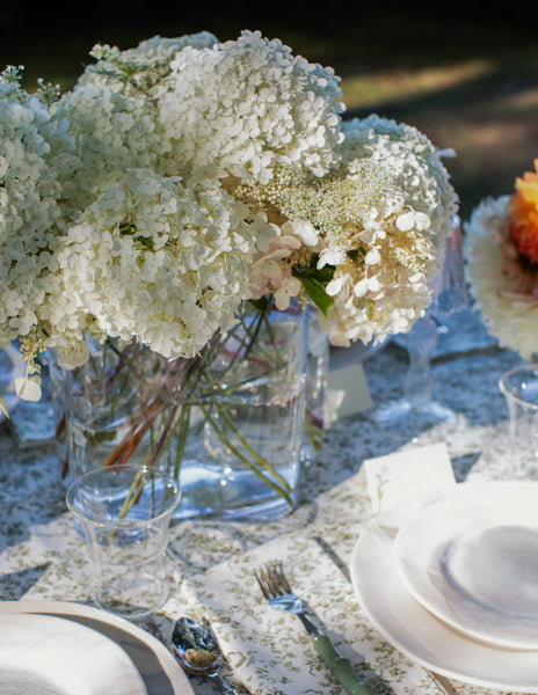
- Give an estimate of the overall length of the glass vase at (200, 415). [metres] Number only.
= 0.190
- wondering how long the clear drinking glass at (125, 534) is
[metres] Number only.
= 0.111
- Tell me how far into the scene the spoon at (198, 651) sits, measured from the camera. [metres] Number only.
= 0.820
- How far does the camera sit from the glass vase at (200, 415) in metres? Number only.
= 0.937
